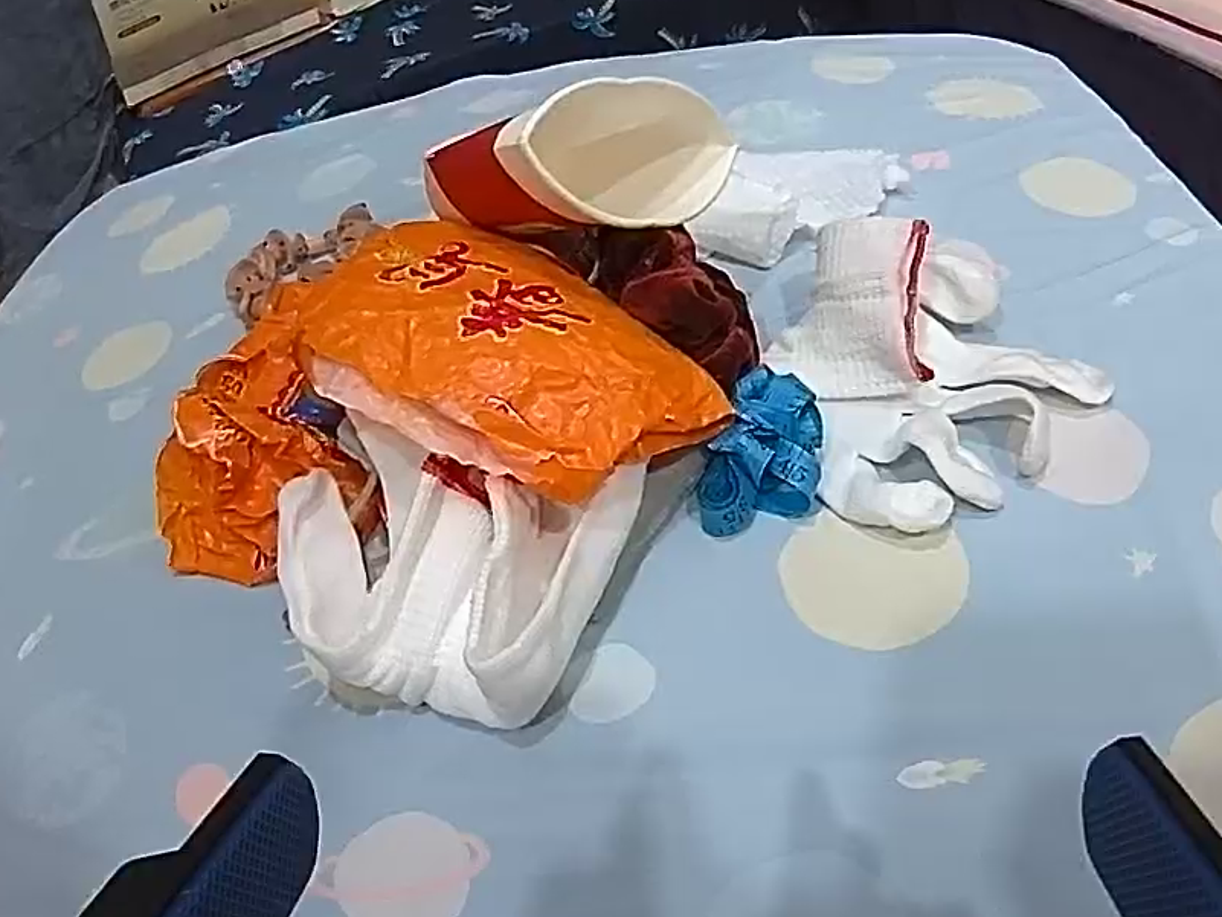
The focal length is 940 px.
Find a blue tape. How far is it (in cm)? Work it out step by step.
Location: (763, 452)
Endpoints: (757, 516), (764, 368)
Span in the image = sqrt((764 - 757)^2 + (516 - 368)^2) = 148 px
True span: about 4.4 cm
Distance = focal length * true span / span in the image = 940 * 4.4 / 148 = 27.9 cm
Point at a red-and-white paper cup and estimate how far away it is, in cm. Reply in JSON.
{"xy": [600, 159], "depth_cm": 26.6}
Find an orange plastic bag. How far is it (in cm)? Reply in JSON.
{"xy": [478, 365], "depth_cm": 24.3}
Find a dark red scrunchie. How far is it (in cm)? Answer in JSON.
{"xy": [676, 289], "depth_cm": 27.2}
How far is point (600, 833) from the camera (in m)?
0.208
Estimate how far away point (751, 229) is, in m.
0.360
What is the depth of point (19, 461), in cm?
34.1
